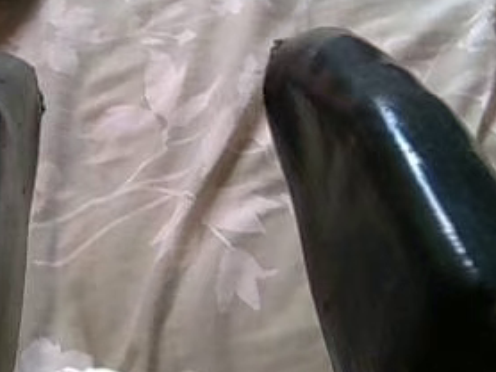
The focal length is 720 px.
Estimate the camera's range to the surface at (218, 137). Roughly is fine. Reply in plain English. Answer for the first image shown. The depth of the surface at (218, 137) is 375 millimetres.
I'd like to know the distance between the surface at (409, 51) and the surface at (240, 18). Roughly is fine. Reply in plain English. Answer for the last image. The straight-line distance between the surface at (409, 51) and the surface at (240, 18) is 98 millimetres.
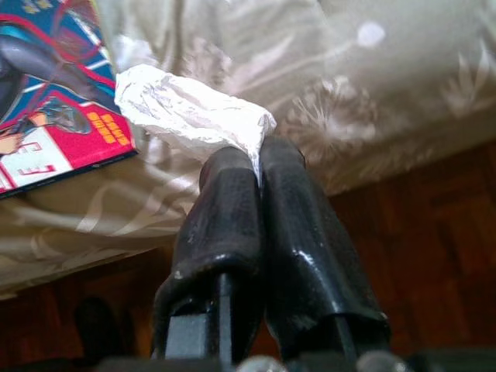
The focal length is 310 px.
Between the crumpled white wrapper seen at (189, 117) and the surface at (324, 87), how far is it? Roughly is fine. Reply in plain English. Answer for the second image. Straight-line distance, the surface at (324, 87) to the crumpled white wrapper seen at (189, 117): 192 millimetres.
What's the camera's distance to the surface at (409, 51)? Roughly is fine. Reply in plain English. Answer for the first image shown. The surface at (409, 51) lies at roughly 418 millimetres from the camera.
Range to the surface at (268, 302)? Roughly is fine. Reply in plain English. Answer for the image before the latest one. The surface at (268, 302) is at a depth of 326 millimetres.
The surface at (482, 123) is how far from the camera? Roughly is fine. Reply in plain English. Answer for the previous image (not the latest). Looking through the camera, the surface at (482, 123) is about 392 millimetres away.
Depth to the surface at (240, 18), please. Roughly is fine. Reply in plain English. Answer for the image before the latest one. The depth of the surface at (240, 18) is 426 millimetres.
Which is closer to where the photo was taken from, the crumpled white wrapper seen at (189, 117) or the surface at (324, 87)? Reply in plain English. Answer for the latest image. Comparing how far the crumpled white wrapper seen at (189, 117) and the surface at (324, 87) are from the camera, the nearer is the crumpled white wrapper seen at (189, 117).
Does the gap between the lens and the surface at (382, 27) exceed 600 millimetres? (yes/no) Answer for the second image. no
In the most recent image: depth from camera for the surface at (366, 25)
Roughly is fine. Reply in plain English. The distance between the lens and the surface at (366, 25) is 254 millimetres.
